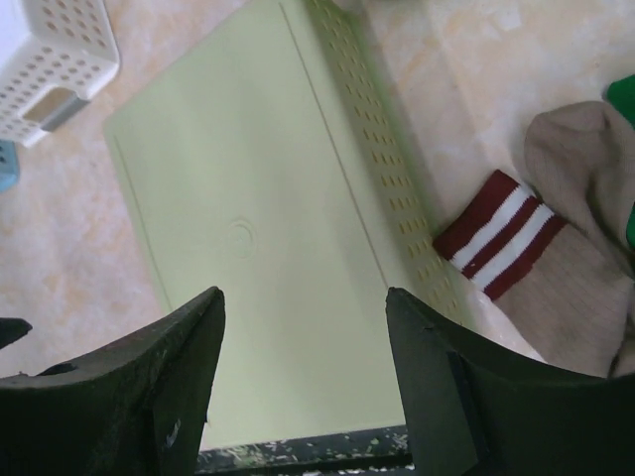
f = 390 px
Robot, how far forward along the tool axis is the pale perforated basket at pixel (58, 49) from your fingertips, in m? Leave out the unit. 0.289
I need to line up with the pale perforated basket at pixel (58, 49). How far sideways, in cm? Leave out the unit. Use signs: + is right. -23.8
